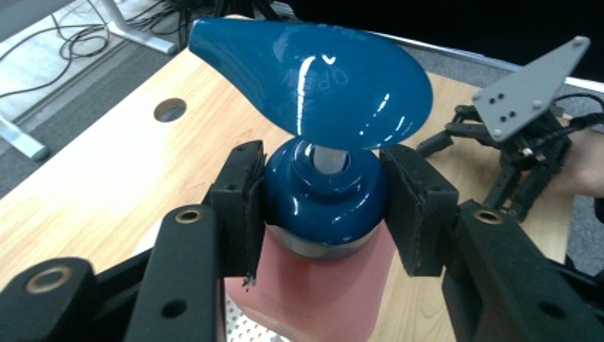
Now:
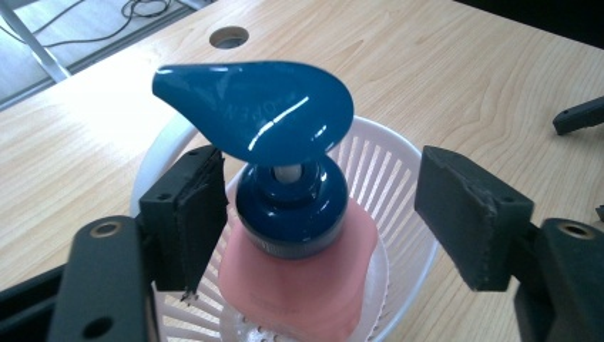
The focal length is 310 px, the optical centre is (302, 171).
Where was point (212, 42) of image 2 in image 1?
[156, 115]
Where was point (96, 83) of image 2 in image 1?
[63, 171]
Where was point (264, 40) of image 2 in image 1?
[199, 108]
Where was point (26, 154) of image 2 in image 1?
[18, 246]
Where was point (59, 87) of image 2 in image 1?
[31, 180]
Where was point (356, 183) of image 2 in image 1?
hidden
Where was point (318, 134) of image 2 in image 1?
moved
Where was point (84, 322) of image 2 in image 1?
on the gripper
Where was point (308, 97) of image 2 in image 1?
moved
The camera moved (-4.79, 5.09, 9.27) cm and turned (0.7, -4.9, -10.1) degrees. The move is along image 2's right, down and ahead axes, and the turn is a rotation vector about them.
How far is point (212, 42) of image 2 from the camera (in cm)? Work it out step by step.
Match in image 1: (156, 115)
Lens distortion: small
Without the rotation = (156, 115) rotated by (-0.7, 4.9, 10.1) degrees = (199, 99)
Parallax in y = 99 - 42 = 57 px
Pixels from centre = 99 - 171 = -72 px
Depth = (focal length * move down - pixels from centre * move ahead) / parallax = (310 * 5.09 - (-72) * 9.27) / 57 = (1577.9 - (-667.44)) / 57 = 2245.34 / 57 = 39.4 cm
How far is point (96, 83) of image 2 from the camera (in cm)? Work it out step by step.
Match in image 1: (63, 171)
Lens distortion: small
Without the rotation = (63, 171) rotated by (-0.7, 4.9, 10.1) degrees = (106, 137)
Parallax in y = 137 - 83 = 54 px
Pixels from centre = 137 - 171 = -34 px
Depth = (focal length * move down - pixels from centre * move ahead) / parallax = (310 * 5.09 - (-34) * 9.27) / 54 = (1577.9 - (-315.18)) / 54 = 1893.08 / 54 = 35.1 cm
